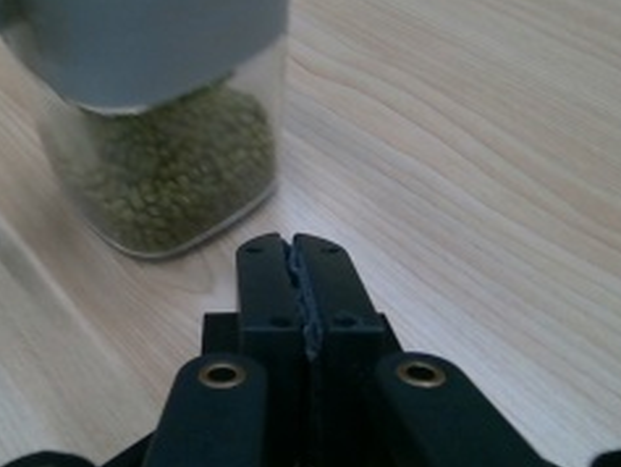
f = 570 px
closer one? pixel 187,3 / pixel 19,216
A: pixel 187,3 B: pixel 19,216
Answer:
A
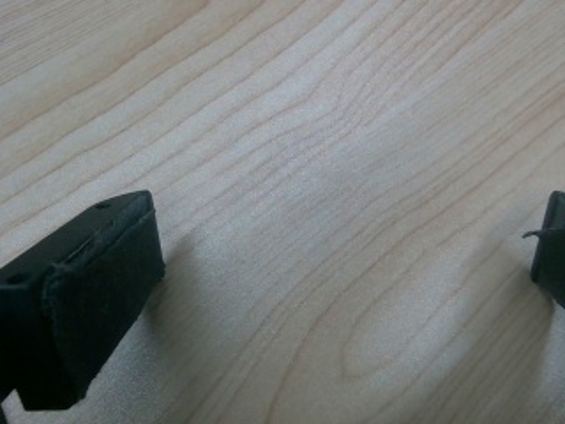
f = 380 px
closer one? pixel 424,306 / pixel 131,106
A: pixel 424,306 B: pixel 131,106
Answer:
A
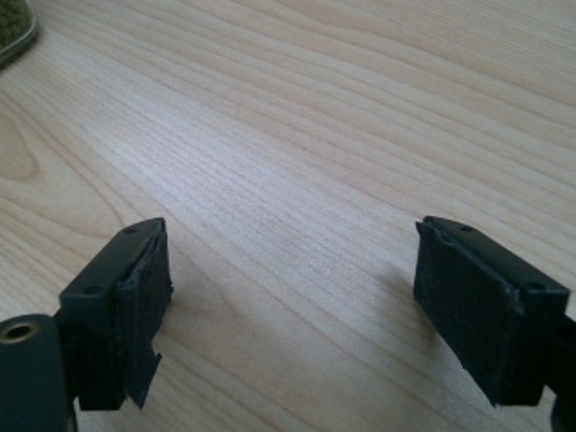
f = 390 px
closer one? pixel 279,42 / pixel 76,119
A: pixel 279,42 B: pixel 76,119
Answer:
B
